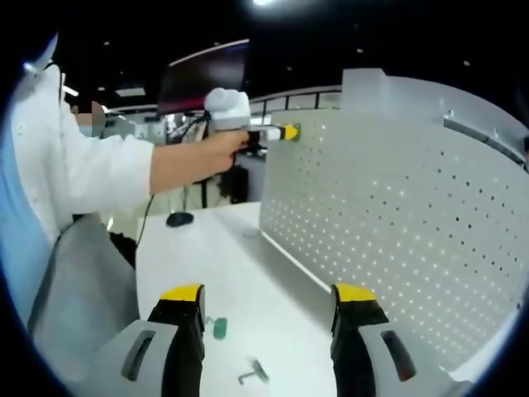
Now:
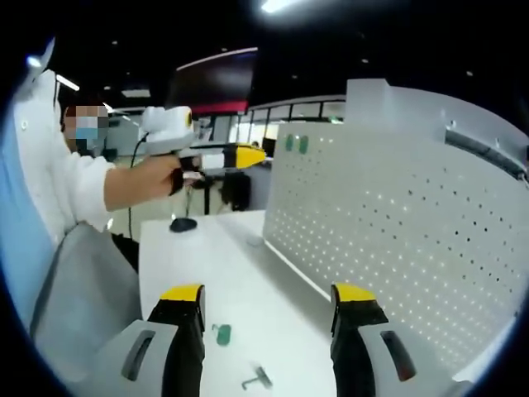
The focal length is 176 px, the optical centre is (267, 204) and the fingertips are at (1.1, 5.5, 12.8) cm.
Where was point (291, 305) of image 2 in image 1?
[288, 297]
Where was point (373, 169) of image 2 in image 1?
[368, 154]
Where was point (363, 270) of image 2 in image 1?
[360, 259]
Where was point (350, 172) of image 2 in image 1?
[345, 158]
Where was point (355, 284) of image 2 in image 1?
[353, 273]
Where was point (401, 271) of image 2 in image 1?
[400, 259]
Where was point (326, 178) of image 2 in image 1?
[323, 166]
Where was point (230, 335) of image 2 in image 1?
[226, 328]
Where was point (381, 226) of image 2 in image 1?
[378, 212]
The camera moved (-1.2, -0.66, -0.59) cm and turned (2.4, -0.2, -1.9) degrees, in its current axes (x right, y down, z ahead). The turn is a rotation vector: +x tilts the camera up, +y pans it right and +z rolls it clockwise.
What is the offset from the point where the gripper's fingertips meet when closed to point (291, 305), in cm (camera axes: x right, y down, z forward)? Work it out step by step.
Same point in image 1: (288, 297)
Lens distortion: too large to triangulate
Depth ~ 32.6 cm
Right of the camera ~ 5.0 cm
Down from the camera ~ 21.5 cm
Offset = (right, down, depth) - fingertips = (5.0, 21.5, 32.6) - (1.1, 5.5, 12.8) = (3.9, 16.0, 19.8) cm
If I closed now, would that point be between the fingertips? no
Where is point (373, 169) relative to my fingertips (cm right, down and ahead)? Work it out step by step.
Same point in image 1: (368, 154)
Lens distortion: too large to triangulate
Depth ~ 25.8 cm
Right of the camera ~ 18.1 cm
Down from the camera ~ -6.1 cm
Offset = (right, down, depth) - fingertips = (18.1, -6.1, 25.8) - (1.1, 5.5, 12.8) = (17.0, -11.6, 13.0) cm
If I closed now, would that point be between the fingertips? no
